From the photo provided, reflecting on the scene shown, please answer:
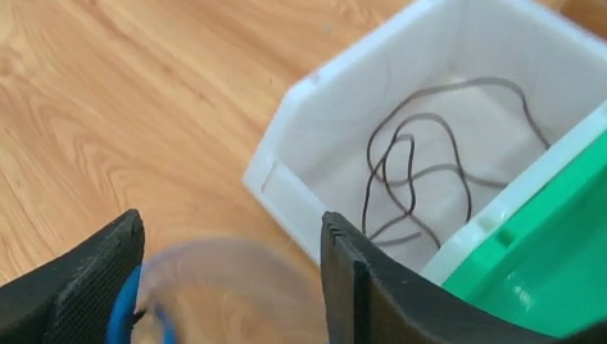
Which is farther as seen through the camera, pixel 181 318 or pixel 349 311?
pixel 181 318

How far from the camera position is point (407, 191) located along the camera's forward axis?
0.342m

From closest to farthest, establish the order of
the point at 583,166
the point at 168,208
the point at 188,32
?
the point at 583,166 < the point at 168,208 < the point at 188,32

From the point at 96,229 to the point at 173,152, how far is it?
7.1cm

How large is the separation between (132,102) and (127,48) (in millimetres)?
55

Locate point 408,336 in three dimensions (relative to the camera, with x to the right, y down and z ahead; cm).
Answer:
(1.3, 2.1, 7.2)

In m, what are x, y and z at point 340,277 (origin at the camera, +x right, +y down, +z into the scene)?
(0.008, 0.022, 0.119)

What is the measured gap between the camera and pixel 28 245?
1.108 ft

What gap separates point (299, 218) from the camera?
298mm

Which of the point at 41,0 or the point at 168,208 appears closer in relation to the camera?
the point at 168,208

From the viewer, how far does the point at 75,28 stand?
1.413 ft

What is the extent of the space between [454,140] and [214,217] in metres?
0.159

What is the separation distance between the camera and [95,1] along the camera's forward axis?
445mm

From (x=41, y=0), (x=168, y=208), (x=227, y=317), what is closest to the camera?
(x=227, y=317)

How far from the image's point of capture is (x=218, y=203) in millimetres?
347

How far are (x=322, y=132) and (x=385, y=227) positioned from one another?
0.067m

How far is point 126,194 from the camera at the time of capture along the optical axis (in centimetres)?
35.3

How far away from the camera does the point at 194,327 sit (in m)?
0.309

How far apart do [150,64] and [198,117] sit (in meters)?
0.066

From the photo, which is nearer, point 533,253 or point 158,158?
point 533,253

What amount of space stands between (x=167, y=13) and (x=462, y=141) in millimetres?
248

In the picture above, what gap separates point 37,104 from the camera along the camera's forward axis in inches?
15.52

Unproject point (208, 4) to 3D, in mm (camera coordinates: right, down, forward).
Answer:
(-77, -135, 437)
